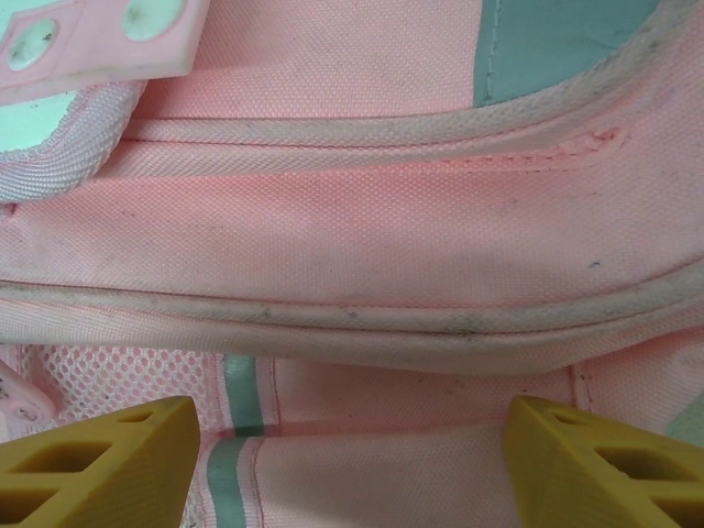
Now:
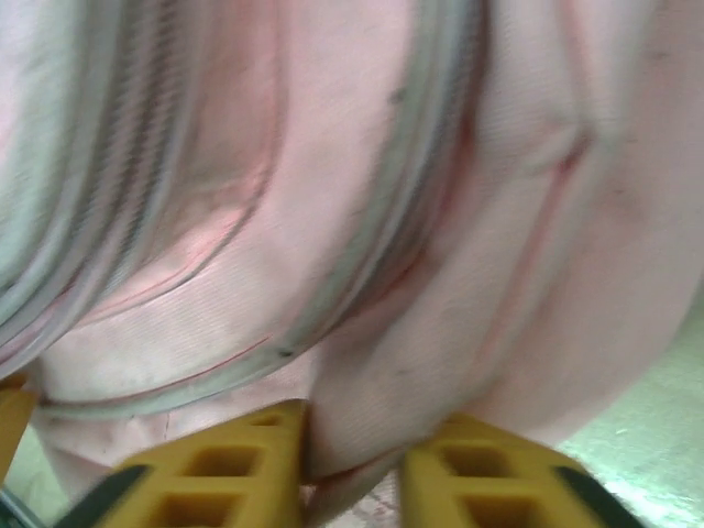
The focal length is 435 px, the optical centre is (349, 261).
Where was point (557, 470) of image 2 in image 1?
on the gripper
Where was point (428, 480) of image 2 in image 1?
on the gripper
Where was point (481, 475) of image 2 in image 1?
on the gripper
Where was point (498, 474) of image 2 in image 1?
on the gripper
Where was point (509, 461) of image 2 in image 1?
on the gripper
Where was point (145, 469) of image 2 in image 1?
on the gripper
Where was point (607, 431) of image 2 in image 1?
out of view
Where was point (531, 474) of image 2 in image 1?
on the gripper
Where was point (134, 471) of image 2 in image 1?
on the gripper
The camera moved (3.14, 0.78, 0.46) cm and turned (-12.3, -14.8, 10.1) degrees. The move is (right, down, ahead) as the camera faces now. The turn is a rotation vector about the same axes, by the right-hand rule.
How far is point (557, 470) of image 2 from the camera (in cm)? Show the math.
Same point in image 1: it moves with the camera, so can't triangulate
Estimated depth: about 6.3 cm
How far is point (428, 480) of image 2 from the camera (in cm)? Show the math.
Same point in image 1: it moves with the camera, so can't triangulate
Estimated depth: about 6.1 cm
